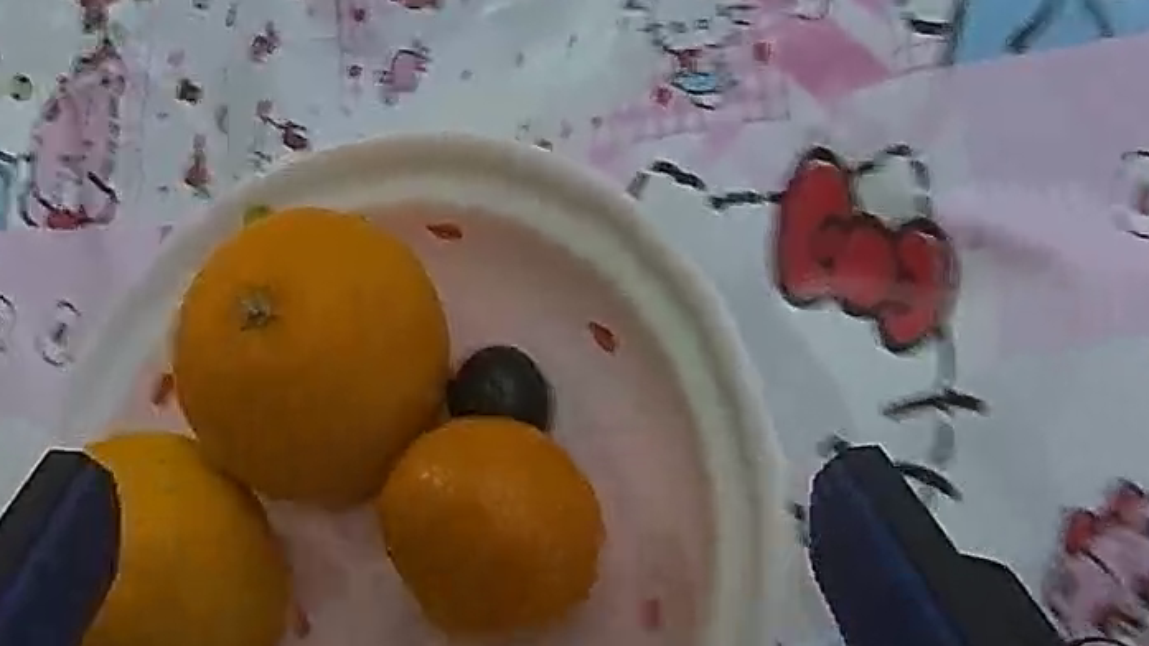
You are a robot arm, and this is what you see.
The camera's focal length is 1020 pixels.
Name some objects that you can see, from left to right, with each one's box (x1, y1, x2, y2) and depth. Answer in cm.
1. orange fruit: [171, 208, 450, 508], 19.8 cm
2. orange fruit: [378, 417, 603, 636], 17.5 cm
3. dark blueberry: [447, 344, 554, 430], 21.2 cm

